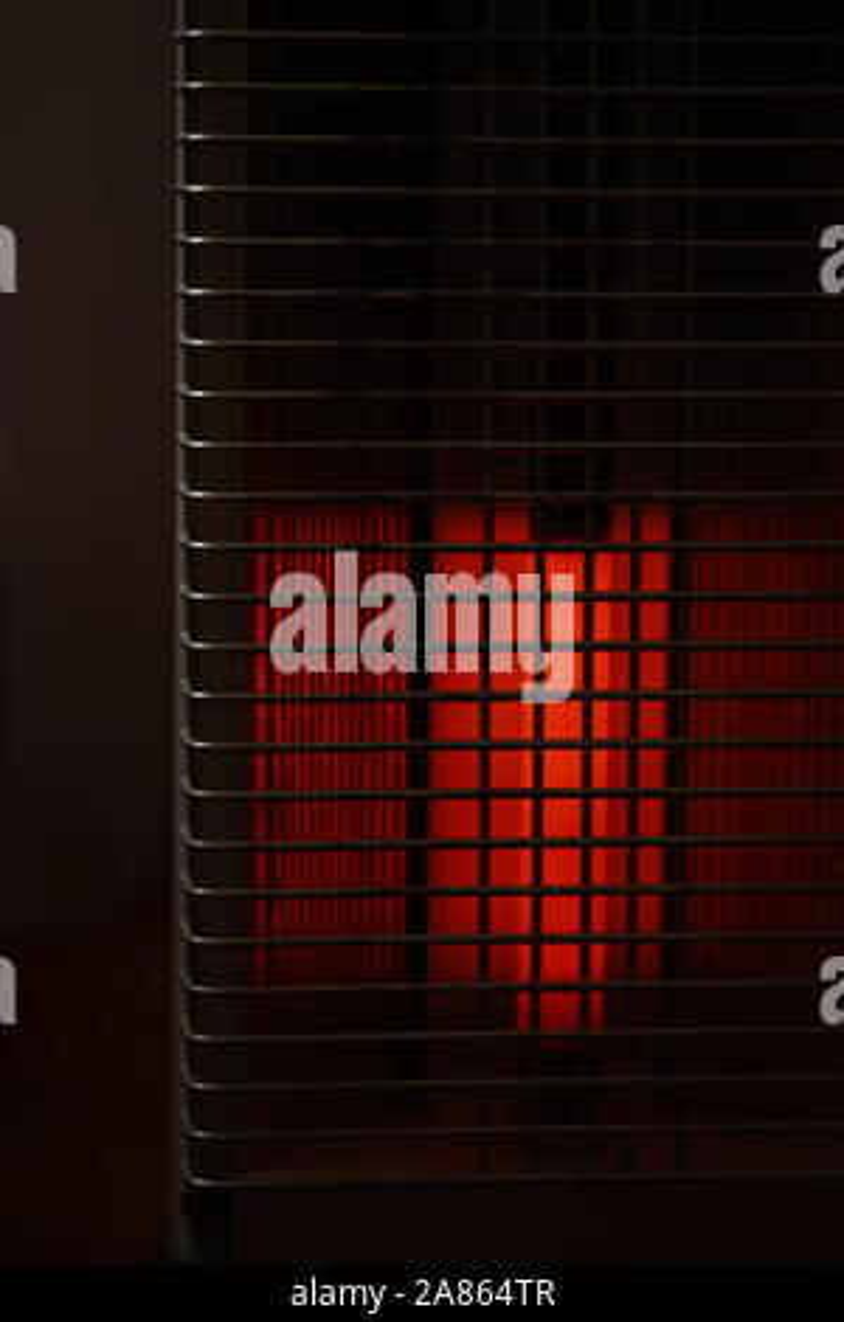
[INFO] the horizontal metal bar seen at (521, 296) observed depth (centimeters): 72.0
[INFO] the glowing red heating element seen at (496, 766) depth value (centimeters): 76.7
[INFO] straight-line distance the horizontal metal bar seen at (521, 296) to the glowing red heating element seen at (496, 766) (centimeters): 11.2
